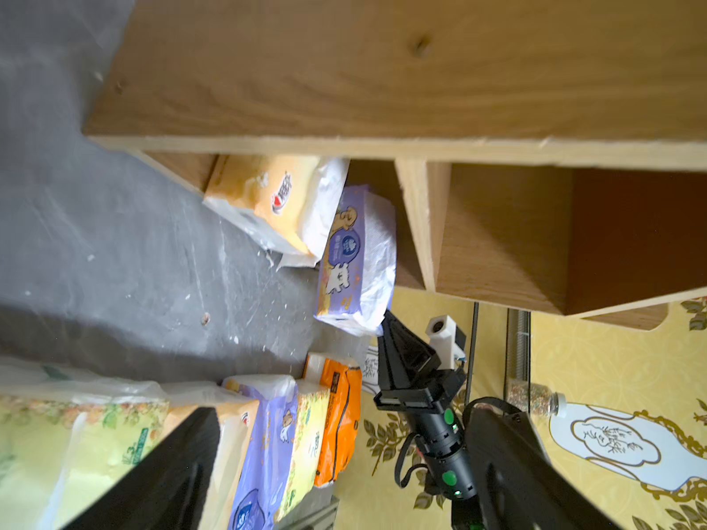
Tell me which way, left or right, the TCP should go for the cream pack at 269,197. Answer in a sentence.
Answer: From the hand's current position, the cream pack at 269,197 is to the left.
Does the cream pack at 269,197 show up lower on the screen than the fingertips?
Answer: No.
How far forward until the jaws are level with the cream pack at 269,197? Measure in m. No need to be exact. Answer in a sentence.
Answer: In the gripper's forward direction, the gap from the tips to the cream pack at 269,197 measures 0.13 m.
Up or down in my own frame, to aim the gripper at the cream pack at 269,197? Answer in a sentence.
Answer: To aim directly at the cream pack at 269,197, the end effector must shift, in its own frame, up.
